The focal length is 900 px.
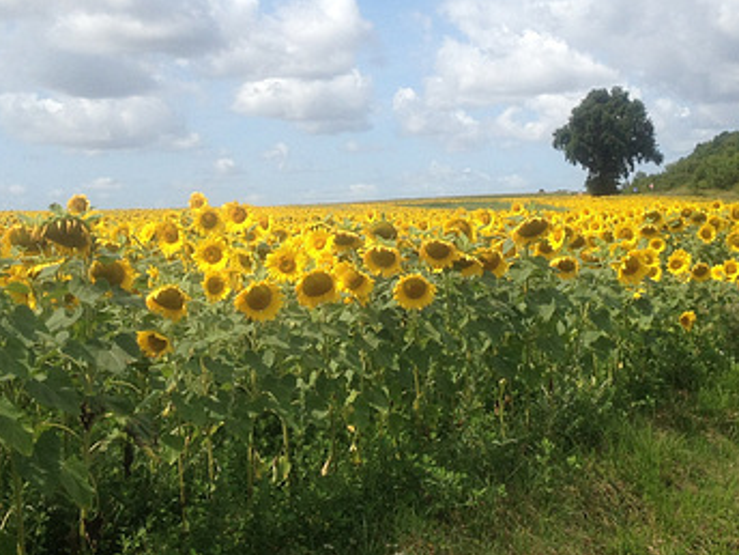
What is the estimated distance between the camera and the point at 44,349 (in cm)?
376

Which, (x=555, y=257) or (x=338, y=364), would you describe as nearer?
(x=338, y=364)

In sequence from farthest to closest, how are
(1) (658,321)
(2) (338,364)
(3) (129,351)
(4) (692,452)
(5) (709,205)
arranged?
(5) (709,205)
(1) (658,321)
(4) (692,452)
(2) (338,364)
(3) (129,351)

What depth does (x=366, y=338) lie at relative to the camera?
4718mm

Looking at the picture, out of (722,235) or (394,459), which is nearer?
(394,459)

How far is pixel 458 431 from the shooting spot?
5.53 meters

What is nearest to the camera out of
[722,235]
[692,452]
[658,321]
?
[692,452]

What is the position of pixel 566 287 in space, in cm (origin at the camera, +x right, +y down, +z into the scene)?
(135, 6, 629)

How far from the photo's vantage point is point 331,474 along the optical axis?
188 inches

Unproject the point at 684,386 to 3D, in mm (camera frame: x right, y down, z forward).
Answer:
(2459, 842, 7209)

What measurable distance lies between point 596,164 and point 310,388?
65825 mm

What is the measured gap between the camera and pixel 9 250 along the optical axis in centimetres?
389

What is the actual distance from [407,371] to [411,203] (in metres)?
45.8

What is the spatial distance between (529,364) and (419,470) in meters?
1.49

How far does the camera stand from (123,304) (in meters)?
3.58

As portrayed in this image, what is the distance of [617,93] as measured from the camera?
220 feet

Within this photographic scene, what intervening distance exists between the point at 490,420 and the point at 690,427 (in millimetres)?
1623

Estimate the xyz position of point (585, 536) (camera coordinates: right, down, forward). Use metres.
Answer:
(1.09, 1.31, 4.69)

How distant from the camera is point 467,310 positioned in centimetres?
542

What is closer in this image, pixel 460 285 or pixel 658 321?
pixel 460 285

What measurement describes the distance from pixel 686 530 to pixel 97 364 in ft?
10.5

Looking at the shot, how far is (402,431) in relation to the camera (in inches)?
204

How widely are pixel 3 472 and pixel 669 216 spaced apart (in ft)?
25.7
